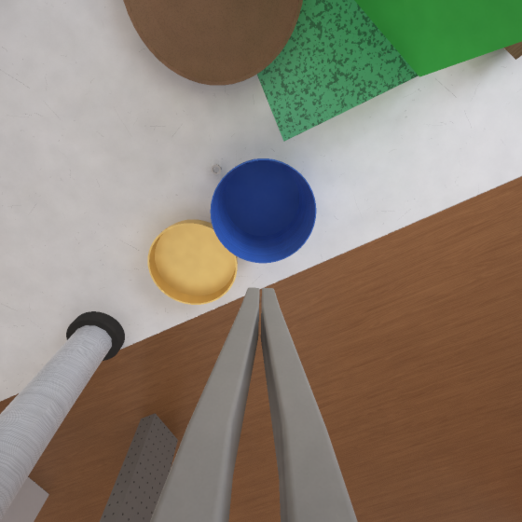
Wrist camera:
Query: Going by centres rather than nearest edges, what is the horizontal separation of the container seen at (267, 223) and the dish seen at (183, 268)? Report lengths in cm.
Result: 14.0 centimeters.
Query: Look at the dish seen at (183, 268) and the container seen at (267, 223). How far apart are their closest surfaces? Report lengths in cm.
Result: 1.5 centimeters.
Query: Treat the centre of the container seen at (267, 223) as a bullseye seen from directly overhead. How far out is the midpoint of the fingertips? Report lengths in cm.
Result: 1.6 centimeters.
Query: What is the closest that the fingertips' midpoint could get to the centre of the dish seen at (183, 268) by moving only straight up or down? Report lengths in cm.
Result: 14.5 centimeters.
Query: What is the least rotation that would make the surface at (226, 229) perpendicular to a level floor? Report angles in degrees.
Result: 5 degrees.
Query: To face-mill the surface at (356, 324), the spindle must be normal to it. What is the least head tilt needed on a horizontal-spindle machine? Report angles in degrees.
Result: 90 degrees.
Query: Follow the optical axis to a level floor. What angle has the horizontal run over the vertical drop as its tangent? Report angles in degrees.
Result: 23 degrees.
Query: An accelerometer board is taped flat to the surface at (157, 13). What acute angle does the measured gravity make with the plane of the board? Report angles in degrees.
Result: 89 degrees.
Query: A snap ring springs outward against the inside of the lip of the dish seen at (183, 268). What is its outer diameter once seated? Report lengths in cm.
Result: 12.8 centimeters.
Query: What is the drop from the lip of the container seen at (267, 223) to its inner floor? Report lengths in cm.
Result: 8.5 centimeters.
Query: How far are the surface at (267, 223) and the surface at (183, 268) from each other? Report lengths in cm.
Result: 15.1 centimeters.
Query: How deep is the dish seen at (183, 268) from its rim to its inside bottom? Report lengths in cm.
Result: 2.2 centimeters.
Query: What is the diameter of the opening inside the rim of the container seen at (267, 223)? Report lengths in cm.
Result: 12.3 centimeters.
